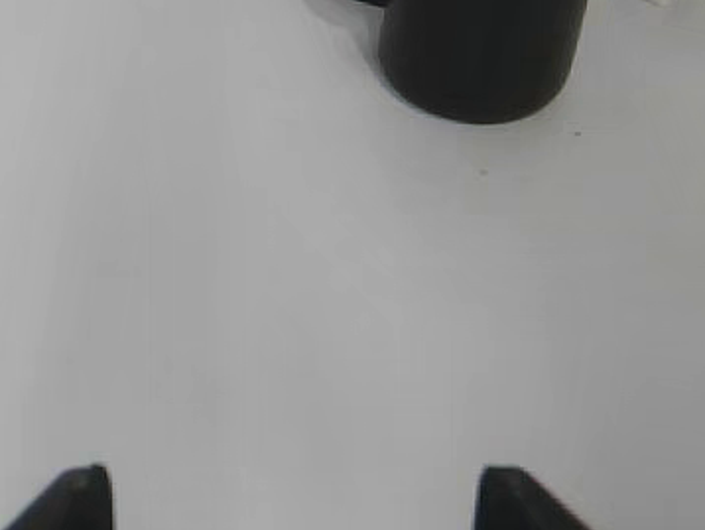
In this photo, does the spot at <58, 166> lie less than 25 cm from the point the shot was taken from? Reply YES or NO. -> NO.
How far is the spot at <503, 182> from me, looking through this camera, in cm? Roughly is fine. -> Approx. 43 cm.
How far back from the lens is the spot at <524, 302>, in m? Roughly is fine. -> Approx. 0.38 m.
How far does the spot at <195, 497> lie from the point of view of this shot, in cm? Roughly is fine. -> Approx. 31 cm.
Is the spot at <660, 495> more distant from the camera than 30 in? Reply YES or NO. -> NO.
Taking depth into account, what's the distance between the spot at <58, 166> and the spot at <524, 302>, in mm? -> Approx. 201 mm.
